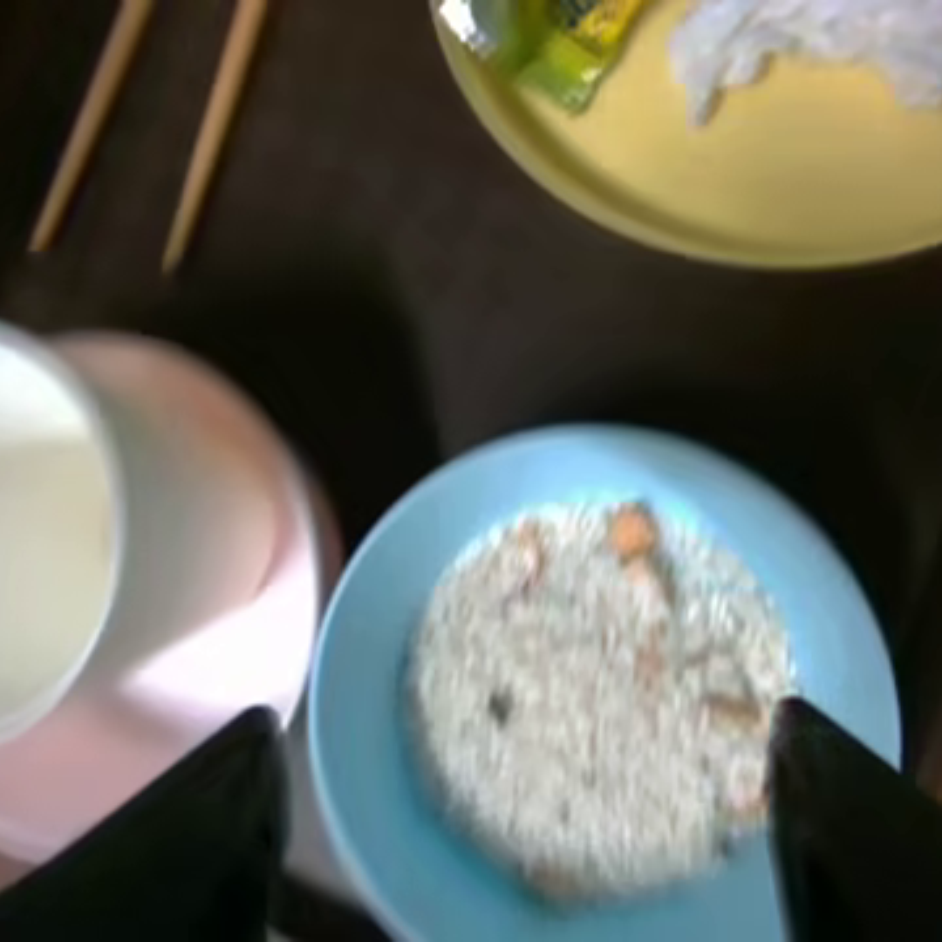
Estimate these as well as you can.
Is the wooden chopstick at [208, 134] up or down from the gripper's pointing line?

Up.

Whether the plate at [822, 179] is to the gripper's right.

Yep.

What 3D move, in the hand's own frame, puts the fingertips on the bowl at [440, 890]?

16 mm left / 93 mm down / 60 mm forward.

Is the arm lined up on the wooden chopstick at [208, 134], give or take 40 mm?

Nope.

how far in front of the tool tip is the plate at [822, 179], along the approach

Around 149 mm.

